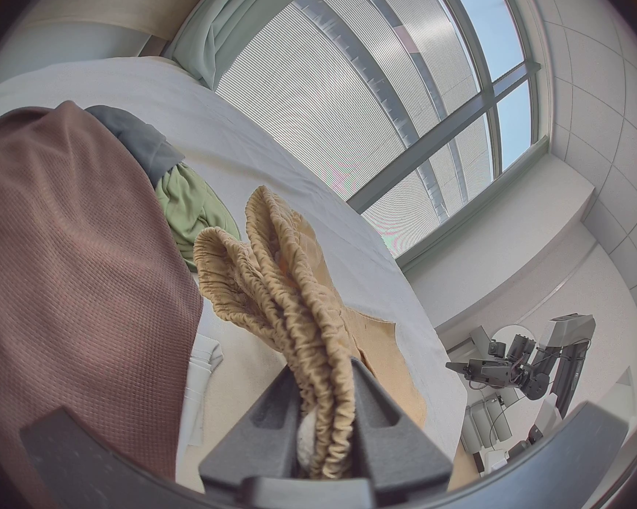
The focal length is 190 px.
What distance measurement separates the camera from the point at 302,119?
987 millimetres

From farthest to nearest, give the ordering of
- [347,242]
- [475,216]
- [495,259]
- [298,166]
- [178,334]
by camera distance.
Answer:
1. [475,216]
2. [495,259]
3. [298,166]
4. [347,242]
5. [178,334]

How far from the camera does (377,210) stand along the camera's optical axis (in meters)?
1.593

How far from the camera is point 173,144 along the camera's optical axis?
23.4cm

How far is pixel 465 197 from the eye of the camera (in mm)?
1703

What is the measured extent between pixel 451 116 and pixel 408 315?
160.5cm

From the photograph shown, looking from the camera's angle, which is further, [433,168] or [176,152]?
[433,168]

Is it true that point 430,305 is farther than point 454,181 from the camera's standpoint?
Yes

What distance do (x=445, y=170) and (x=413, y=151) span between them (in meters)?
0.417

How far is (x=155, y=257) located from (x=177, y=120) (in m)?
0.367

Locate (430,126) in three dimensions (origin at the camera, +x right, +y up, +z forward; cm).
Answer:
(89.0, 102.7, 120.2)

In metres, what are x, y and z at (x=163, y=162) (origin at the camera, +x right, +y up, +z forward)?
(-0.166, 0.100, 0.156)

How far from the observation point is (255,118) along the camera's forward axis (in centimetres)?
90.3

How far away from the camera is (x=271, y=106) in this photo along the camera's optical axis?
0.879 meters

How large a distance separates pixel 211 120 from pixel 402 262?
6.819 feet

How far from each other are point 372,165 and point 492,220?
1548mm

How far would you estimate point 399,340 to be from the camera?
46.0 centimetres

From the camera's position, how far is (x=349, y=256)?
57.9 centimetres

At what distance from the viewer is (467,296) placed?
1608 millimetres

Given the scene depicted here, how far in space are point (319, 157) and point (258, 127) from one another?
1.665 feet

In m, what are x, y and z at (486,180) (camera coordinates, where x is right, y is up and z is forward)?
(1.880, 0.848, 1.606)

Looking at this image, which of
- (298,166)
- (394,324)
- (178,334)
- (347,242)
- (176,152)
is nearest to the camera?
(178,334)

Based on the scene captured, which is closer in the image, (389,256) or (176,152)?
(176,152)
